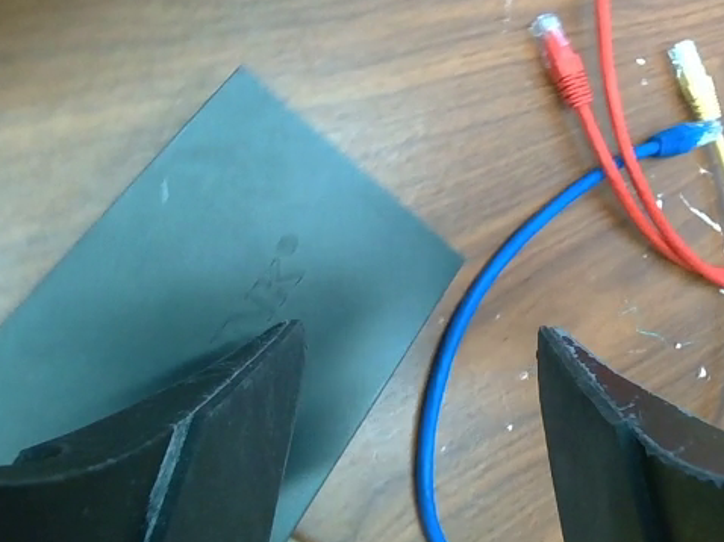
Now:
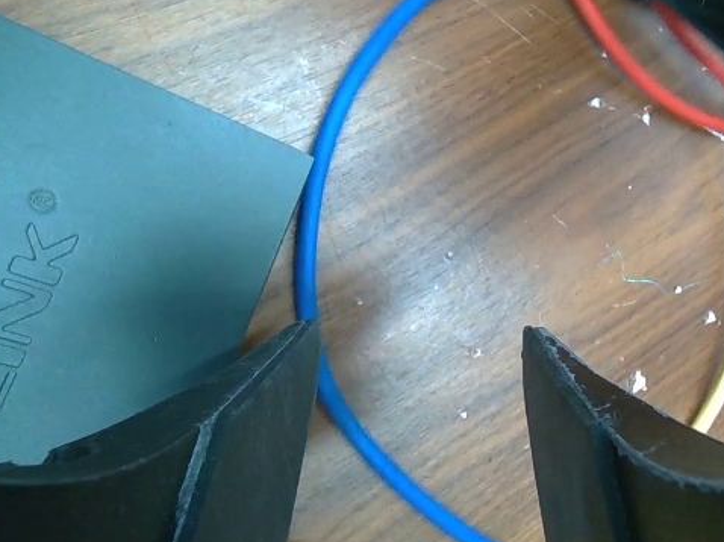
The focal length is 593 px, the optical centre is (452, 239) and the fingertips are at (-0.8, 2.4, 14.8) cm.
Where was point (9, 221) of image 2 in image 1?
[263, 255]
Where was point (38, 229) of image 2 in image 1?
[280, 264]
